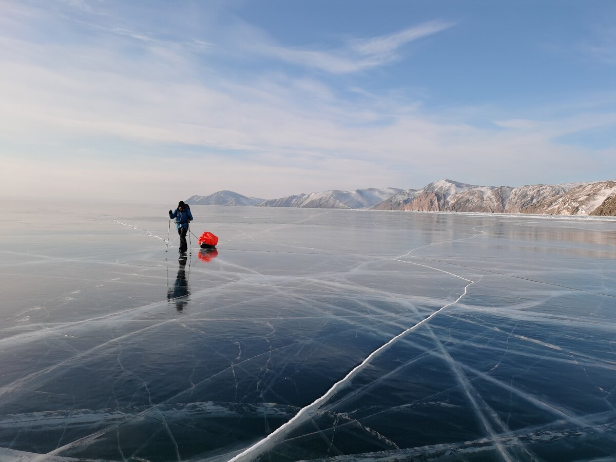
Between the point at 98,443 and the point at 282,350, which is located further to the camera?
the point at 282,350

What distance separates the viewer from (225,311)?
8820mm

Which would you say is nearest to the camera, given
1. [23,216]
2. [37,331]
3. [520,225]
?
[37,331]

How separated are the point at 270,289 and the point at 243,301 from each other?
1627 millimetres

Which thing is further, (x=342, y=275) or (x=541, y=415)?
(x=342, y=275)

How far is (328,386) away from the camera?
17.3 feet

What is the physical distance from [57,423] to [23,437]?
320 mm

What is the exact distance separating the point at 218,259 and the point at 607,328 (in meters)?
13.9

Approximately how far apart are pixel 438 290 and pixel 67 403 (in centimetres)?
981

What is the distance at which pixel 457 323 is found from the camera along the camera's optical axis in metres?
8.22

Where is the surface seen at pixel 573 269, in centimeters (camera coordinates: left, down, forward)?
(-1107, 161, 1580)

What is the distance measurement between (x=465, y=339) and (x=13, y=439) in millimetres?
6938

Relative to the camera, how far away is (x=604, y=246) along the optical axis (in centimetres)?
2614

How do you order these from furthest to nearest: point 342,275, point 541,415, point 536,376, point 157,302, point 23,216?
1. point 23,216
2. point 342,275
3. point 157,302
4. point 536,376
5. point 541,415

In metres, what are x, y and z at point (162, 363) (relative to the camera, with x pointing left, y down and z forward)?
(2.24, 2.05, 5.86)

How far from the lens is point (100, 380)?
529 centimetres

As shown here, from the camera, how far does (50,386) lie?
5.09 metres

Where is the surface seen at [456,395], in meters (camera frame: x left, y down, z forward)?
(-2.00, 2.21, 5.11)

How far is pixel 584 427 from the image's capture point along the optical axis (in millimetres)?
4449

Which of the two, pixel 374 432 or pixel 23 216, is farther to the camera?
pixel 23 216

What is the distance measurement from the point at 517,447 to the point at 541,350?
10.7ft

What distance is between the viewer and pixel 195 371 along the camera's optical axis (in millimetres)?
5609

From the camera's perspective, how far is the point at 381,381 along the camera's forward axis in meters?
5.46
